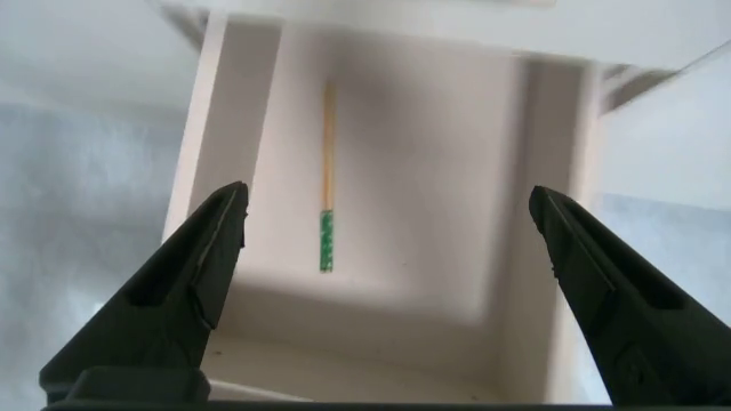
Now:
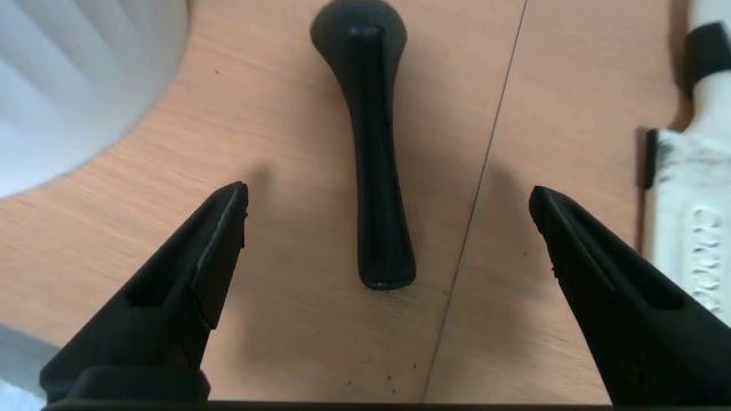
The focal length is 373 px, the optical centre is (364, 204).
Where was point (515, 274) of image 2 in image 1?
out of view
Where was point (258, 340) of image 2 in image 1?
out of view
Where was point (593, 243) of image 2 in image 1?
on the gripper
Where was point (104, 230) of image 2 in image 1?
out of view
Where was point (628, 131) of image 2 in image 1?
out of view
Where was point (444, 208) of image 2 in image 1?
out of view
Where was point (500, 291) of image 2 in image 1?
out of view
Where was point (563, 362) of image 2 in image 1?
out of view
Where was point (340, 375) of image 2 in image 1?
out of view
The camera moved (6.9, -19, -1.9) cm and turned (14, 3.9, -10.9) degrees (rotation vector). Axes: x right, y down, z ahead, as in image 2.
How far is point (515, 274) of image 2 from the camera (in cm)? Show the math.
Match in image 1: out of view, so can't triangulate
Depth ≈ 16.2 cm
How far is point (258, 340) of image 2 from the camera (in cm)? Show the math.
Match in image 1: out of view, so can't triangulate
Depth ≈ 14.2 cm
